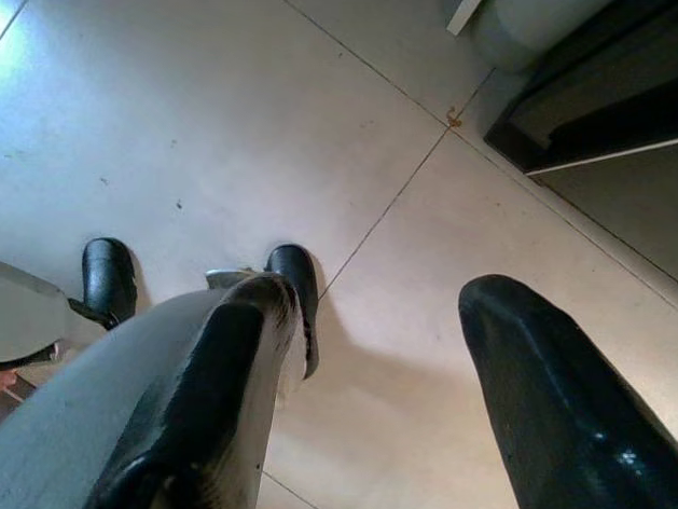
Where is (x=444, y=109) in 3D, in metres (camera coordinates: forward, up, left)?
(0.631, 0.211, -0.154)

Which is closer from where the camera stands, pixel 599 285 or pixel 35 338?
pixel 35 338

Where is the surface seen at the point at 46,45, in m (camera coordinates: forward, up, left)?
(0.602, 0.290, 0.406)

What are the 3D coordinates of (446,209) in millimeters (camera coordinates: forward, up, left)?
(652, 67, -162)

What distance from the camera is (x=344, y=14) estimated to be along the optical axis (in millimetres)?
609

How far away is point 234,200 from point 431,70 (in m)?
0.342

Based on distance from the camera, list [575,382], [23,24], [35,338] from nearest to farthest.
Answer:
[575,382], [35,338], [23,24]

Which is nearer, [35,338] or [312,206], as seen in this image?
[35,338]

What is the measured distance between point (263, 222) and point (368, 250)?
160 mm

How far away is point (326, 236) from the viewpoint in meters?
0.647

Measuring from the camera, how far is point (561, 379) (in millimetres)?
62

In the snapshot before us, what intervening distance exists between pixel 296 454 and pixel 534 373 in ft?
2.286

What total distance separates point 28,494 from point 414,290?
1.955 feet

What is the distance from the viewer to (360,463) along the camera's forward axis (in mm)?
702

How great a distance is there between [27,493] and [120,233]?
23.55 inches

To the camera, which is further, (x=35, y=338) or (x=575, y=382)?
(x=35, y=338)

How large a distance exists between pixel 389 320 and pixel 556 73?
39.5cm

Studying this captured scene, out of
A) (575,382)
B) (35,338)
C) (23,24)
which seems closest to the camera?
(575,382)

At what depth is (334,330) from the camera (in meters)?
0.665

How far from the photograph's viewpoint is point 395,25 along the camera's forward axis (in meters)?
0.613

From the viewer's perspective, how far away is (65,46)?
0.602 metres

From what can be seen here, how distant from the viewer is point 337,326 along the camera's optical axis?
66.5cm

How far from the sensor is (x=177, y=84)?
0.611m
